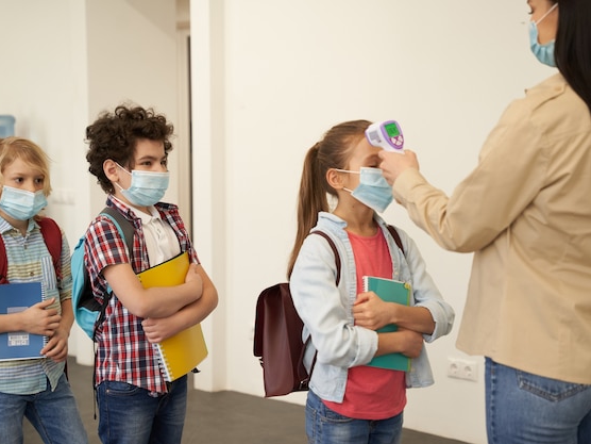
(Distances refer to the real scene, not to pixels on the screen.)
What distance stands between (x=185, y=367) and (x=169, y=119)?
3340 millimetres

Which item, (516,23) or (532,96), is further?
(516,23)

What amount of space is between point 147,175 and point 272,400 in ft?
7.68

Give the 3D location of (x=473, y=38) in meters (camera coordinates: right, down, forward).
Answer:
(0.85, -0.87, 3.43)

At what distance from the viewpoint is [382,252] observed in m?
2.06

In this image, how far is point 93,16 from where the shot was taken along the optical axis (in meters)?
4.59

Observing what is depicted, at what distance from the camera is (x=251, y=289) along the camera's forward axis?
4.23m

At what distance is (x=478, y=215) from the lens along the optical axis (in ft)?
4.86

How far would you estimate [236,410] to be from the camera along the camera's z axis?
403 cm

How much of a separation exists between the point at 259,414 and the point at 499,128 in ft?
9.40

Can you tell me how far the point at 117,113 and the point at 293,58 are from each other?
187cm

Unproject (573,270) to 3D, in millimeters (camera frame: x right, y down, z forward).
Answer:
(573, 101, 1479)

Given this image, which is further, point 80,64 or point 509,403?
point 80,64

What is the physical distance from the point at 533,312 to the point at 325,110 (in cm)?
256

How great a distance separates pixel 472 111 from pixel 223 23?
1.60m

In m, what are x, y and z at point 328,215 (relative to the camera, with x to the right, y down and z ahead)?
(0.10, -0.02, 2.04)

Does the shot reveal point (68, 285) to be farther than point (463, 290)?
No

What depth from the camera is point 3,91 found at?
17.1 feet

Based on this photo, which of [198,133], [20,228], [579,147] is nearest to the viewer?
[579,147]

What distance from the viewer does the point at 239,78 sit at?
4172mm

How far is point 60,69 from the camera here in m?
4.86

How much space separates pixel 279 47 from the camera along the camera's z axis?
13.2 feet

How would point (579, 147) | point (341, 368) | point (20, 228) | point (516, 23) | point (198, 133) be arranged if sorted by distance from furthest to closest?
point (198, 133)
point (516, 23)
point (20, 228)
point (341, 368)
point (579, 147)
